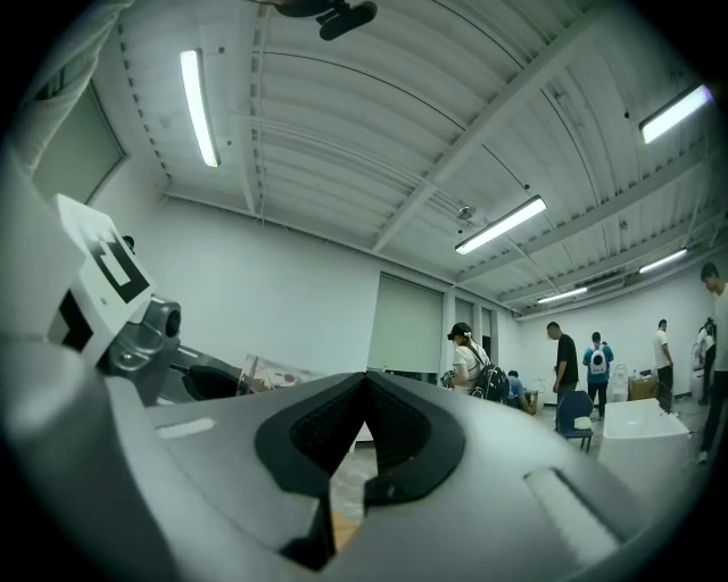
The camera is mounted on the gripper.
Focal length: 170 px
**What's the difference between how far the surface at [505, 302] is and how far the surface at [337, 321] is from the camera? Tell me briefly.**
124 centimetres behind.

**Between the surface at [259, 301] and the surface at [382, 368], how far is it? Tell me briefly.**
Looks like 197 centimetres.

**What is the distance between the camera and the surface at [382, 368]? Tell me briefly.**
About 245 centimetres from the camera.

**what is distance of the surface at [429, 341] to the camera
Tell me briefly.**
Approximately 291 centimetres.

